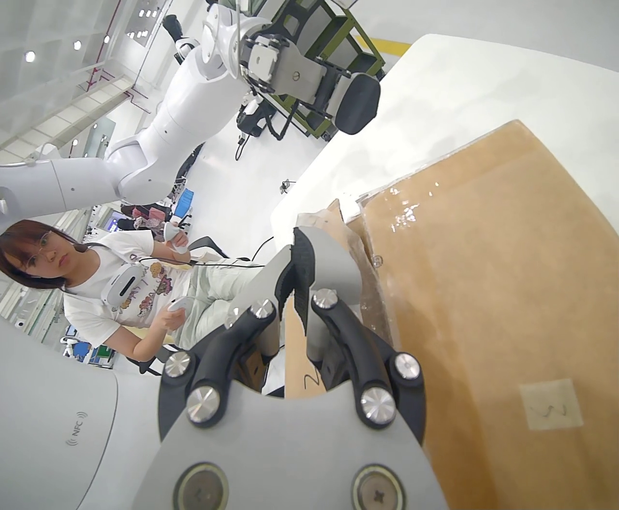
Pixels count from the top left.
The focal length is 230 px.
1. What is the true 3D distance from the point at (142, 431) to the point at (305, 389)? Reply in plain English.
Straight line: 290 millimeters.
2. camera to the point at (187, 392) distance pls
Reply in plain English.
It's about 62 millimeters away.
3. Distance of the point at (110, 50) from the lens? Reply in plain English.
Close to 4618 millimeters.
